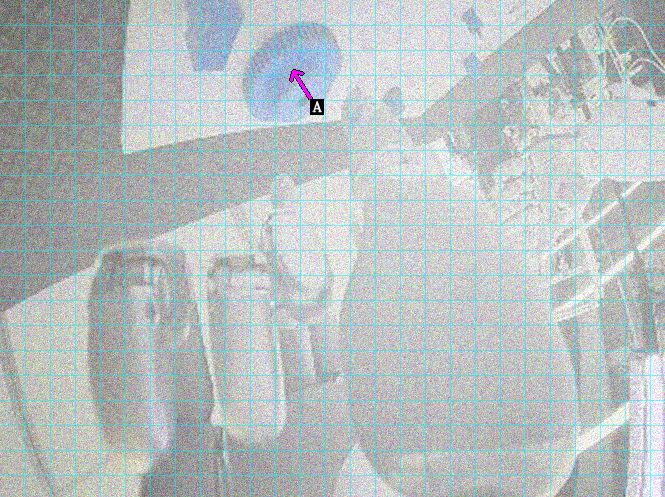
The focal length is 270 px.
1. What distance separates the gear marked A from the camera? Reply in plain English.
121 mm, roughly.
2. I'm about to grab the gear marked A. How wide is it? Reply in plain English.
That'd be about 54 mm.
